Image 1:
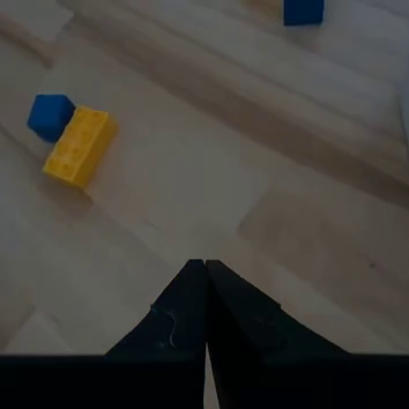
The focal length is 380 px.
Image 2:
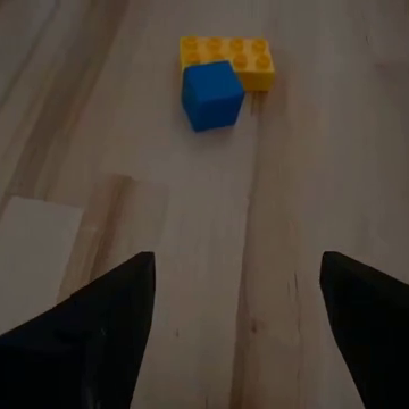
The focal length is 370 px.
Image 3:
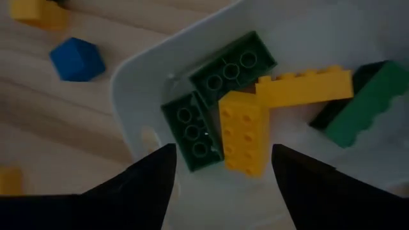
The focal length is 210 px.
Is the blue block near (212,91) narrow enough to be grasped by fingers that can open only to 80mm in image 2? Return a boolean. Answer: True
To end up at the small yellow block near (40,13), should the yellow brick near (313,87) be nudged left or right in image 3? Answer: Left.
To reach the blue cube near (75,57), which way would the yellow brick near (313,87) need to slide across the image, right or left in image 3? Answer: Left.
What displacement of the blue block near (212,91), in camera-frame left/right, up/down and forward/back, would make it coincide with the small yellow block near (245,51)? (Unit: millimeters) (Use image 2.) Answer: Right: 23mm, up: 38mm and forward: 33mm.
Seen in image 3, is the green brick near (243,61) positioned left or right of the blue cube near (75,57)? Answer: Right.
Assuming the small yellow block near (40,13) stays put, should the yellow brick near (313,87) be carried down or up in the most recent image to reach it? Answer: Up.
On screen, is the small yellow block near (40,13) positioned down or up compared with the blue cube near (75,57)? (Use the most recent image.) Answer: Up.
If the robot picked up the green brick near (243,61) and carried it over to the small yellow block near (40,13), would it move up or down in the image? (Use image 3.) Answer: Up.
